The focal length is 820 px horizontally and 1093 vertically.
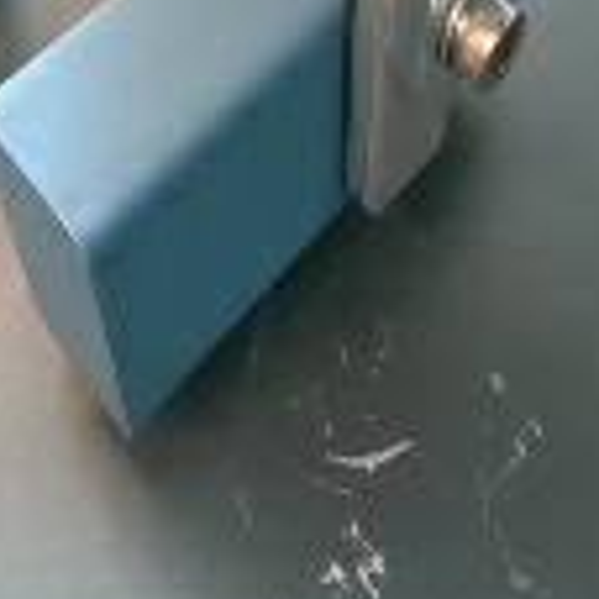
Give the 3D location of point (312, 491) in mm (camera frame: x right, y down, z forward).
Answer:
(2, 24, 139)

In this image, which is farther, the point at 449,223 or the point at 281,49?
the point at 449,223

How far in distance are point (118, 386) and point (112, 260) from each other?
2.2 centimetres

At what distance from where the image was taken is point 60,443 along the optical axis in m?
0.142

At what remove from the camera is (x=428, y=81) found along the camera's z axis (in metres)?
0.136

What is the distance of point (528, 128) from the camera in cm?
17.2

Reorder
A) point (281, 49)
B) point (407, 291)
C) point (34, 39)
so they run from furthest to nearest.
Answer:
point (34, 39) → point (407, 291) → point (281, 49)

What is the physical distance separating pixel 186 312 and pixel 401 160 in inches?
1.72

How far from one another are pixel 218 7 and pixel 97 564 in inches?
2.74

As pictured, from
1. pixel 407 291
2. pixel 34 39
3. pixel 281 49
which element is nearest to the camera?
pixel 281 49

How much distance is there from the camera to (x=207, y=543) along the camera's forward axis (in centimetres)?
13.5

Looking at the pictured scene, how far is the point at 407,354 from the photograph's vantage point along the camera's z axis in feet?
0.493

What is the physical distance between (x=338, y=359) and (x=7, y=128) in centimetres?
6.5

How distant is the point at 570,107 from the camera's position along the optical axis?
175 millimetres

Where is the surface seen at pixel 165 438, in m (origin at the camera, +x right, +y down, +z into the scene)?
(-0.023, 0.018, 0.143)

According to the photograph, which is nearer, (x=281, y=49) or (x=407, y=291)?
(x=281, y=49)

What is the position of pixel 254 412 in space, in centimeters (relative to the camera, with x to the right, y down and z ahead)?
(-0.8, 1.5, 14.5)

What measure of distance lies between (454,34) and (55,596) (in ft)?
0.300

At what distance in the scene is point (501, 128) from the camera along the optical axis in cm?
17.2

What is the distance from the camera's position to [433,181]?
0.545ft

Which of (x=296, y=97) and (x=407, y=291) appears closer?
(x=296, y=97)

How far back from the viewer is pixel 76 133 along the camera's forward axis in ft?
0.375

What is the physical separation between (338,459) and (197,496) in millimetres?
24
